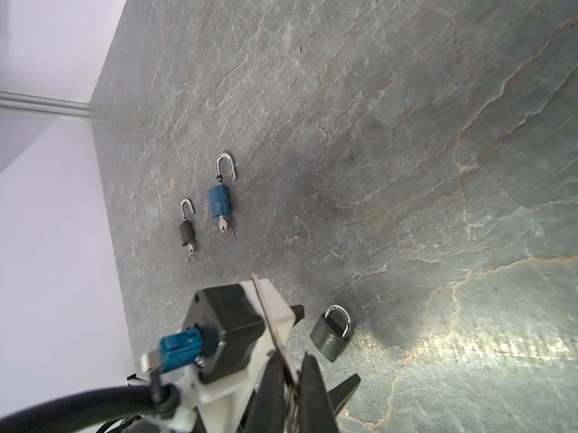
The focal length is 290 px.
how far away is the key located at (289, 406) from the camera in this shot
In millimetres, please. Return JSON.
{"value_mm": 73}

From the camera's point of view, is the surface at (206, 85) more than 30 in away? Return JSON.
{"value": false}

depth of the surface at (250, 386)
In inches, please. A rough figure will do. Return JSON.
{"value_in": 6}

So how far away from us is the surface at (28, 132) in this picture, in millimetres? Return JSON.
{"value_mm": 758}

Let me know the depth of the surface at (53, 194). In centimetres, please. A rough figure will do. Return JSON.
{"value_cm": 76}

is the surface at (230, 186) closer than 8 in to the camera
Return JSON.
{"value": false}

